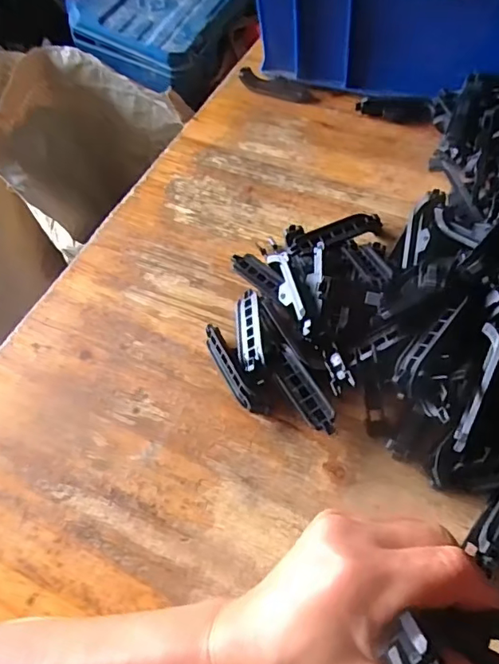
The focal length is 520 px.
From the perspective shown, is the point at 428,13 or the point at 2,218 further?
the point at 2,218

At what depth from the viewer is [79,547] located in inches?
12.02

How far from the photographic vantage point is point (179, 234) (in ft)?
1.406

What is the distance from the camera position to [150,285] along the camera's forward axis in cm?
40.3

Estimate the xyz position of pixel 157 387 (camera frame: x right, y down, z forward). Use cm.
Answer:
(-6.3, 3.8, 35.7)

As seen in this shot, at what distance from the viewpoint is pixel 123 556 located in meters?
0.299

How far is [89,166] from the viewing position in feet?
3.176

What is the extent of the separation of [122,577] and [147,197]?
0.302m

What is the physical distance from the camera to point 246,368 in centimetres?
33.6

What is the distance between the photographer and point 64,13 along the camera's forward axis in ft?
3.734

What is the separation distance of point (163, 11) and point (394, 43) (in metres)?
0.875

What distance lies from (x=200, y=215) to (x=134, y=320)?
113 millimetres

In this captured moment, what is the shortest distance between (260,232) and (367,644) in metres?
0.310

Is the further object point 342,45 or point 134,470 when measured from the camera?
point 342,45

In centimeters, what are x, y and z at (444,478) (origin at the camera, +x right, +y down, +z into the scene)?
(11.0, 8.3, 29.3)

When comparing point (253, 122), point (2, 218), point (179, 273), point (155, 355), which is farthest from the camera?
point (2, 218)

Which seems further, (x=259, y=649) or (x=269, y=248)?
(x=269, y=248)

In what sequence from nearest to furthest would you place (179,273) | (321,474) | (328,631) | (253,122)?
(328,631) → (321,474) → (179,273) → (253,122)

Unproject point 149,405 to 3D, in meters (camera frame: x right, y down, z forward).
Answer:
(-0.067, 0.050, 0.350)

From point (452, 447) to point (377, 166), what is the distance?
26.0 cm

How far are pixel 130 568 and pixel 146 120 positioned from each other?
688 millimetres

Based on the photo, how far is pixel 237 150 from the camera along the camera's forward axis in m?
0.479

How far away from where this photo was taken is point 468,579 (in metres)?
0.182
